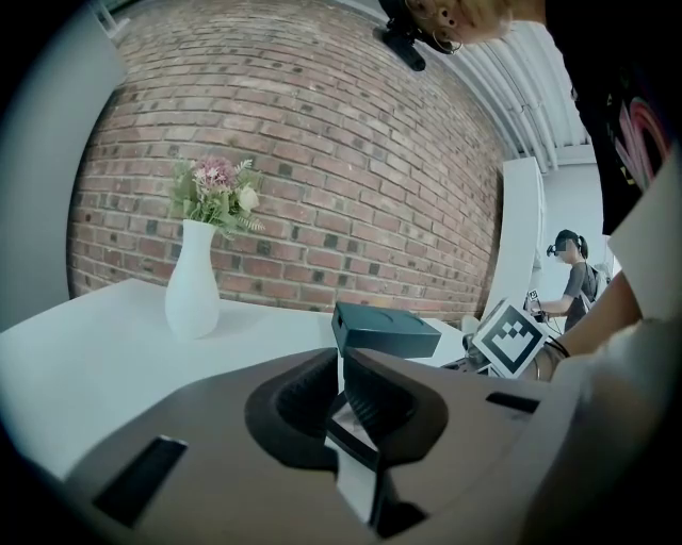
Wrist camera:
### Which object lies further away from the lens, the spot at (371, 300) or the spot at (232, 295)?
the spot at (371, 300)

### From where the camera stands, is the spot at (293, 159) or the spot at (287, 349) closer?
the spot at (287, 349)

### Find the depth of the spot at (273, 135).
38.1 cm

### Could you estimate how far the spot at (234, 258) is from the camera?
41.6 cm

